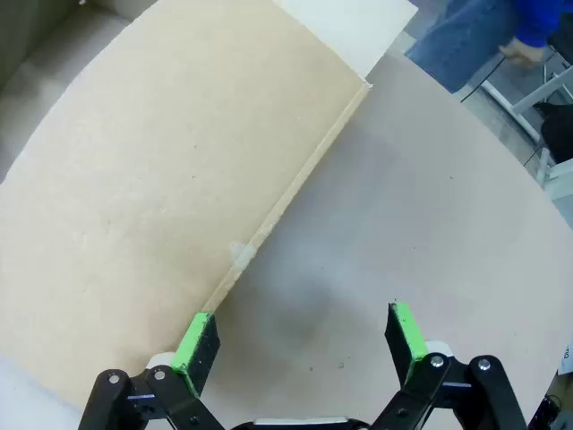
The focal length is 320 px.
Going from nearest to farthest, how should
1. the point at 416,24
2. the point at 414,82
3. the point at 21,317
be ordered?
the point at 21,317, the point at 414,82, the point at 416,24

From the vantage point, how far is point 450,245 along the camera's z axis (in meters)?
0.284

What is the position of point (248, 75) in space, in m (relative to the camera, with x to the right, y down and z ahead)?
(-0.019, -0.071, 0.148)

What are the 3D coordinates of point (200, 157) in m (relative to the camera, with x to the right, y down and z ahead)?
(-0.039, -0.029, 0.141)

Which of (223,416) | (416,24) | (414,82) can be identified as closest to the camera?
(223,416)

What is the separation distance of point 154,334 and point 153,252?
0.126 ft

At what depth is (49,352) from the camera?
0.115 metres

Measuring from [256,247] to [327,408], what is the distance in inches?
7.13

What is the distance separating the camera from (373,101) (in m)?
0.297

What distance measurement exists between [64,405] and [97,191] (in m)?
0.236

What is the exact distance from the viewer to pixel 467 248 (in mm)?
286

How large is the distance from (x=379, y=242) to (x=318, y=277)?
0.204 ft

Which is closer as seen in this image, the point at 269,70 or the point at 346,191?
the point at 269,70

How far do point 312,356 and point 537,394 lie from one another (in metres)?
0.312

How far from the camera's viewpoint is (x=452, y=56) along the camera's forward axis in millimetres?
716

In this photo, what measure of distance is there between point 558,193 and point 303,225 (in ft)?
5.335

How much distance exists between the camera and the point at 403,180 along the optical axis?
28.7 centimetres

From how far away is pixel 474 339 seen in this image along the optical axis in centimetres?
27.2

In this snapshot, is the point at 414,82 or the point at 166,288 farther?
the point at 414,82

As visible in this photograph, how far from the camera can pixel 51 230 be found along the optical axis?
11.7 cm

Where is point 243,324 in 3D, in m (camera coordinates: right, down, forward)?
(-0.035, 0.083, 0.248)

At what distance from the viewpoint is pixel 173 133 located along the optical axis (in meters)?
0.136

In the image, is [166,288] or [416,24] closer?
[166,288]
